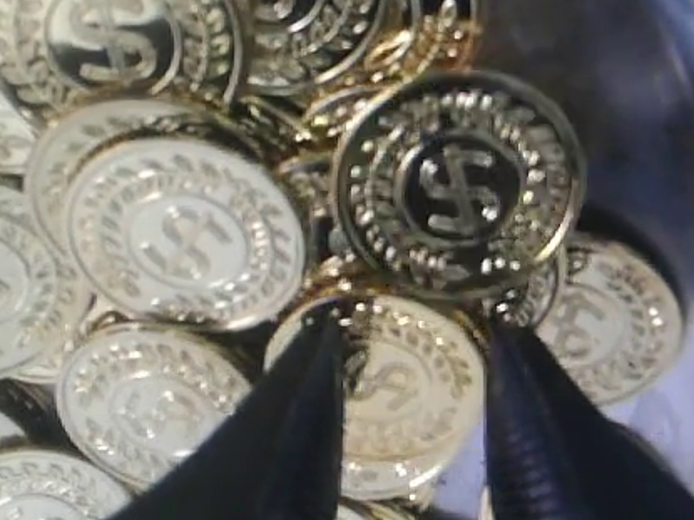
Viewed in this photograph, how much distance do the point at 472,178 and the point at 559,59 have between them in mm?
21

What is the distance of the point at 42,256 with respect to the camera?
0.413 ft

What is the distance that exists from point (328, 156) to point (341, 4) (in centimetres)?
2.1

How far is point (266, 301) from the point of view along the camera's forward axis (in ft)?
0.410

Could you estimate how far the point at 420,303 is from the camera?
122 millimetres

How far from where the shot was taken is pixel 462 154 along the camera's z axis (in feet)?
0.364

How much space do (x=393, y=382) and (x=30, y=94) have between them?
66mm

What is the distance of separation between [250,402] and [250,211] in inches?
1.27

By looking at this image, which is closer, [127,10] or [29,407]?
[127,10]

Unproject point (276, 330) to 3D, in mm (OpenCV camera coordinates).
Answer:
(-10, 10, 128)

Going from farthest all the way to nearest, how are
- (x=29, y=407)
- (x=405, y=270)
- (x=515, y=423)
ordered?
(x=29, y=407), (x=405, y=270), (x=515, y=423)

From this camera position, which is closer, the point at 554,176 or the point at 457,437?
the point at 554,176

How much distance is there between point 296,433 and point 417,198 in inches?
1.55

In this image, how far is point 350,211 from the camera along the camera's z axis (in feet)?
0.380

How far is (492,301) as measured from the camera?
124mm

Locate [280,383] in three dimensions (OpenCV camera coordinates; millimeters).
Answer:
(-8, 14, 99)

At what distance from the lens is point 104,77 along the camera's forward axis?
0.112 m

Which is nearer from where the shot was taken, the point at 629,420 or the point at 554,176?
the point at 554,176

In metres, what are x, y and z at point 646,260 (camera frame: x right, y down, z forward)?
(0.045, 0.000, 0.122)

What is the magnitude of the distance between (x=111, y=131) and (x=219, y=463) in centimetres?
5.2

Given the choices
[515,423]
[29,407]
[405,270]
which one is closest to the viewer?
[515,423]

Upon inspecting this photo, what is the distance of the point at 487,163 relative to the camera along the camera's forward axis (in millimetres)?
111

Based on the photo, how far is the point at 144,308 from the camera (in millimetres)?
129
